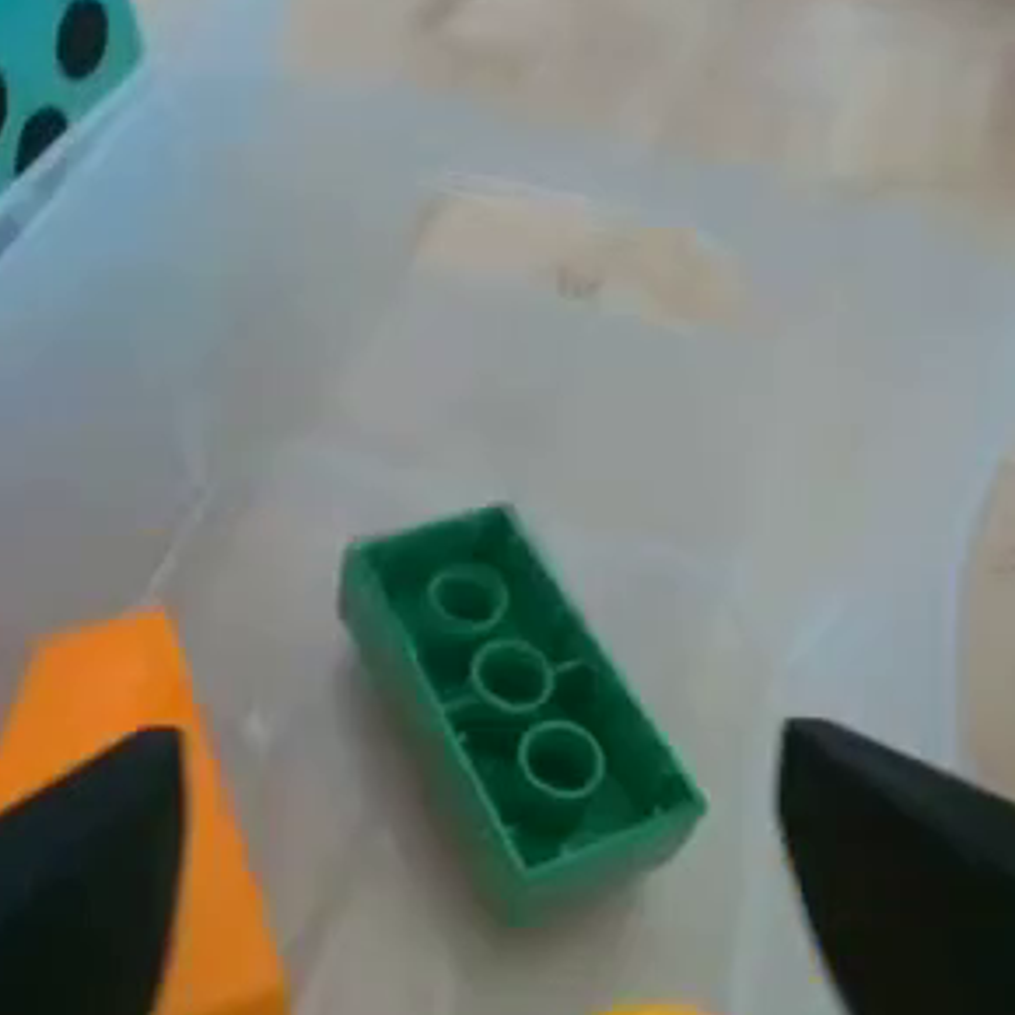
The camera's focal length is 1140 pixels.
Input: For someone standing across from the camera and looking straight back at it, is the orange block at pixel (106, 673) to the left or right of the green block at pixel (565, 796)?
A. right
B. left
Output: A. right
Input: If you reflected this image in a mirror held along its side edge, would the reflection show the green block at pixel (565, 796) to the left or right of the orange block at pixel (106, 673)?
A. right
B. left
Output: B. left
